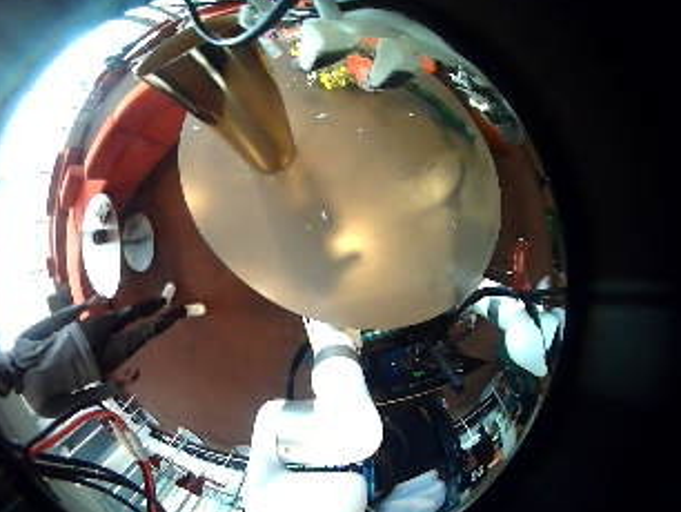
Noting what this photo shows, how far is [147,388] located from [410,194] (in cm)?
359.7

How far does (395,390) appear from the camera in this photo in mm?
331

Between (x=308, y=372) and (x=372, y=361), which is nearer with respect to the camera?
(x=372, y=361)

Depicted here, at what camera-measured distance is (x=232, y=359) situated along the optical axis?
1048 millimetres

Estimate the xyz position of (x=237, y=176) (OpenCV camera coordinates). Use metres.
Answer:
(-0.195, -0.174, 0.285)

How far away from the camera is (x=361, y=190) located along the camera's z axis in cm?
33.1

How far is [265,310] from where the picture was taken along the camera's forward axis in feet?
3.54

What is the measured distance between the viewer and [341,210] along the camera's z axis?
0.33 meters

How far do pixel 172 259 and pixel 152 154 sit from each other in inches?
39.23

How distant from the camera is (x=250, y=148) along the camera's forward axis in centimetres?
18.7

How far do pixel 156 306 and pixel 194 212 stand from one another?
48.09 inches

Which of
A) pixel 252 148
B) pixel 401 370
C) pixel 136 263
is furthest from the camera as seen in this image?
pixel 136 263

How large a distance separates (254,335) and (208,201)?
3.767 ft

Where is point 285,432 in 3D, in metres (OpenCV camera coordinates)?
(-0.039, 0.203, 0.121)

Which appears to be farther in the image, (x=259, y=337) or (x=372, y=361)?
(x=259, y=337)

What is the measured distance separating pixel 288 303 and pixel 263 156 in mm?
278

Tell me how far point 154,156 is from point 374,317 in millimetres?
1920

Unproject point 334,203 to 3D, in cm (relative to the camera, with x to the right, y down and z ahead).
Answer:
(-0.7, -9.9, 32.4)

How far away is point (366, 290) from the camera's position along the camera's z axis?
0.35m

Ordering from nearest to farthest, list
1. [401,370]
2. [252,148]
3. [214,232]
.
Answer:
1. [252,148]
2. [214,232]
3. [401,370]

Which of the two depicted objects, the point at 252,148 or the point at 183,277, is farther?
the point at 183,277

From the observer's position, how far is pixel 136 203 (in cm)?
80.8

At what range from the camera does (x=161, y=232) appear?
2.939 feet
